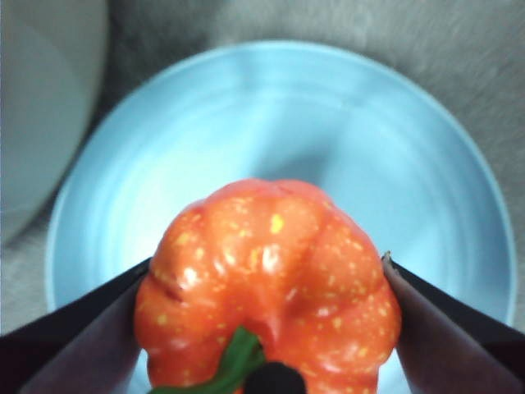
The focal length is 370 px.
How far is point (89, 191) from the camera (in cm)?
17.3
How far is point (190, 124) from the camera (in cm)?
18.1
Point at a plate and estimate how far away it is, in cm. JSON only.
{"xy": [394, 148], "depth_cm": 17.6}
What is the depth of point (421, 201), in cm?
17.8
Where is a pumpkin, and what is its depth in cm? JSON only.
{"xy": [267, 287], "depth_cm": 8.7}
